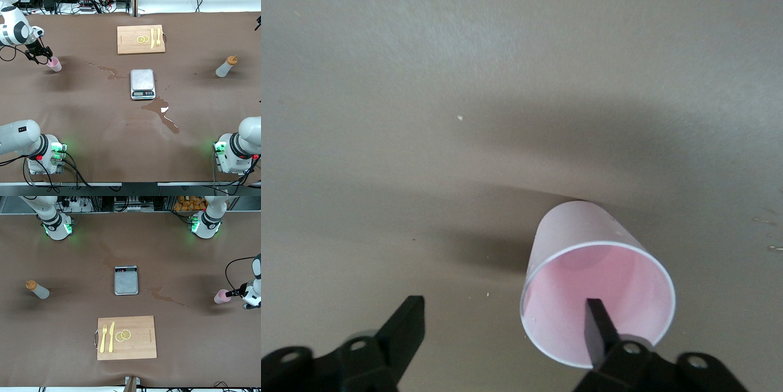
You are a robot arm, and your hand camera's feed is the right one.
Pixel (704, 93) to pixel (344, 289), how far?
1) 50.7 centimeters
2) 30.3 centimeters
Answer: 2
Which one's further back, pixel (717, 96) or pixel (671, 359)?
1) pixel (671, 359)
2) pixel (717, 96)
Answer: 1
In three-dimensional space, how far apart are pixel (546, 379) and pixel (671, 359)?
1) 6.9 centimeters
2) 11.3 centimeters
Answer: 2
